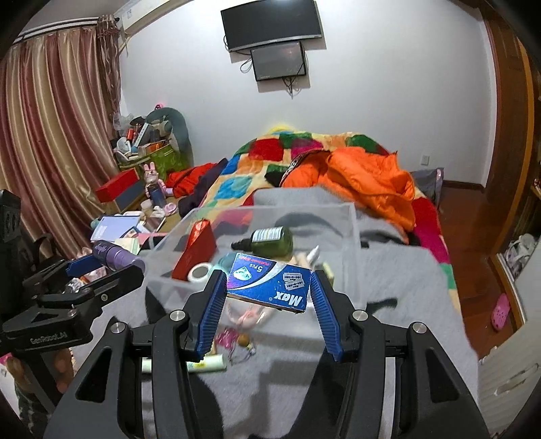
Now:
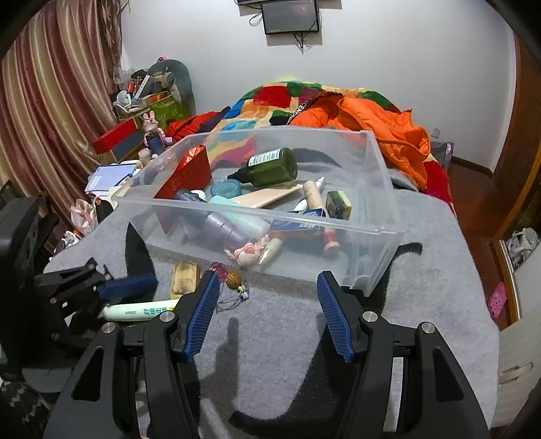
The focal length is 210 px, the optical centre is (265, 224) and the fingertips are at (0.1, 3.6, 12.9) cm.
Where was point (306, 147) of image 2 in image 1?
[299, 212]
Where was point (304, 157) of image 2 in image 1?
[298, 223]
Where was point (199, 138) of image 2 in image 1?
[203, 211]
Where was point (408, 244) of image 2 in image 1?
[384, 300]
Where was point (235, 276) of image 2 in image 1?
[244, 337]
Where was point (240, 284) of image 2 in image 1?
[249, 343]
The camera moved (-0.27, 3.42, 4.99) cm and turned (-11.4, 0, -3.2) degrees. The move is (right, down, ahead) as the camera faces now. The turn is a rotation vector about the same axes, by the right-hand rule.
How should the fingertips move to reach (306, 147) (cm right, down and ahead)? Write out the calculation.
Same point in image 1: (299, 212)
Lens distortion: too large to triangulate
Depth: about 24.2 cm
Right of the camera: about 5.0 cm
Down from the camera: about -9.5 cm
Offset = (right, down, depth) - fingertips = (5.0, -9.5, 24.2) - (0.1, 3.6, 12.9) = (4.9, -13.1, 11.3) cm
Between the fingers? no
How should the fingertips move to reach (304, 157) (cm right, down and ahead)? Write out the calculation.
Same point in image 1: (298, 223)
Lens distortion: too large to triangulate
Depth: about 25.1 cm
Right of the camera: about 4.9 cm
Down from the camera: about -8.4 cm
Offset = (right, down, depth) - fingertips = (4.9, -8.4, 25.1) - (0.1, 3.6, 12.9) = (4.8, -12.0, 12.2) cm
Between the fingers? no
